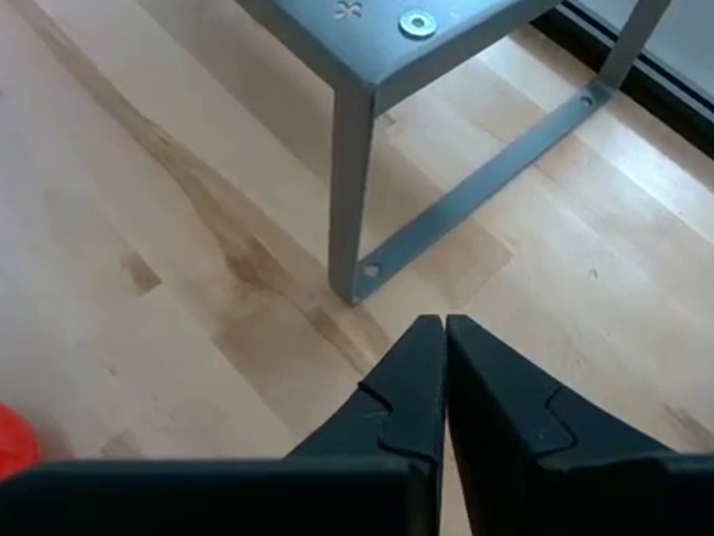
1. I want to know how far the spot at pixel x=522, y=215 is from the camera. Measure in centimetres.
28.3 centimetres.
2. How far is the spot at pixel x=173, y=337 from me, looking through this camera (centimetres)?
24.5 centimetres.
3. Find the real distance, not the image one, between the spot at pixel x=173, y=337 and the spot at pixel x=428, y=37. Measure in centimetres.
16.4 centimetres.
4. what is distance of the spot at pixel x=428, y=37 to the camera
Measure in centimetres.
14.3 centimetres.
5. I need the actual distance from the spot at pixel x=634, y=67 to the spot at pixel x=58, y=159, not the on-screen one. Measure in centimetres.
31.5 centimetres.
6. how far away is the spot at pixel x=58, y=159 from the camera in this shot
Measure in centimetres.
28.1 centimetres.
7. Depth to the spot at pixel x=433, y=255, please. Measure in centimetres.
26.9 centimetres.
